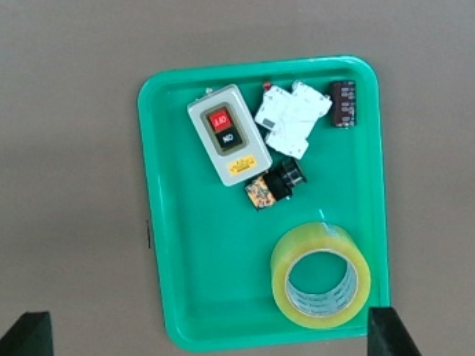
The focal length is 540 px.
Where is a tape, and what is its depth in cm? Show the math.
Location: (329, 308)
Edge pixels: (320, 223), (320, 327)
Size in the image = 327 - 223 = 104 px
Actual size ≈ 11.6 cm
Depth = focal length · actual size / size in the image = 540 · 11.6 / 104 = 60.2 cm
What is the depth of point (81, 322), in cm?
64.8
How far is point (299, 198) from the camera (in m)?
0.63
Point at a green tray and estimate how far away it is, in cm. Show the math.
Location: (212, 239)
Edge pixels: (255, 64), (280, 343)
Size in the image = √((280 - 255)² + (343 - 64)²) = 280 px
Actual size ≈ 32.9 cm
Depth = focal length · actual size / size in the image = 540 · 32.9 / 280 = 63.5 cm
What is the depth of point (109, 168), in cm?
61.8
